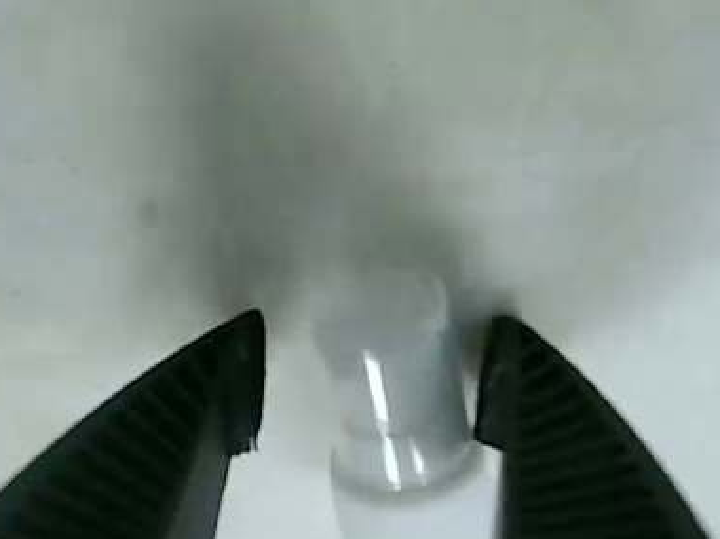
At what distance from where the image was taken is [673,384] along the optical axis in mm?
175

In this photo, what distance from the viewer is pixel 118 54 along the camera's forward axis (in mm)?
137

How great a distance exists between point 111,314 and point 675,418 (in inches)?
4.45

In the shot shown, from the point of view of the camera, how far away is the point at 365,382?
147mm

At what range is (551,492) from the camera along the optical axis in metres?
0.100

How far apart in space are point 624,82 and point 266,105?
0.197 feet

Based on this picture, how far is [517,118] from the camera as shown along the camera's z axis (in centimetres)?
14.9

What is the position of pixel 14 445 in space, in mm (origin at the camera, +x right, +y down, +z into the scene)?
(-69, 35, 168)

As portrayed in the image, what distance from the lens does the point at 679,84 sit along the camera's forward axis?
0.486 ft

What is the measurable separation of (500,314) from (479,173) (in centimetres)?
2.8

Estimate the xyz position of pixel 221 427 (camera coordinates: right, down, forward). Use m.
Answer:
(-0.020, 0.023, 0.124)

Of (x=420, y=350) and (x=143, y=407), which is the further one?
(x=420, y=350)

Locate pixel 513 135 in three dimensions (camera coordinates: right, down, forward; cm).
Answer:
(2.6, -2.3, 15.0)

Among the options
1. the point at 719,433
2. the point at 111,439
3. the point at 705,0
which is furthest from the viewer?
the point at 719,433

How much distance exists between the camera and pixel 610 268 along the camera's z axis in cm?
16.2

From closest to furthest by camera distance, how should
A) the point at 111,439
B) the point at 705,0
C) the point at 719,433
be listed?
the point at 111,439 → the point at 705,0 → the point at 719,433

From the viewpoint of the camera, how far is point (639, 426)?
7.07 inches

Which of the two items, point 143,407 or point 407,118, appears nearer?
point 143,407

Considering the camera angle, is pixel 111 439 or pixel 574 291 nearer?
pixel 111 439

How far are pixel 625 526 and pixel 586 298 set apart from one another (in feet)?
0.246

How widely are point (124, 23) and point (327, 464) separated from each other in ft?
0.315

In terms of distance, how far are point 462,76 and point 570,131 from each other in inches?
0.86

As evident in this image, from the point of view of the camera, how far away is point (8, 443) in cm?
16.8
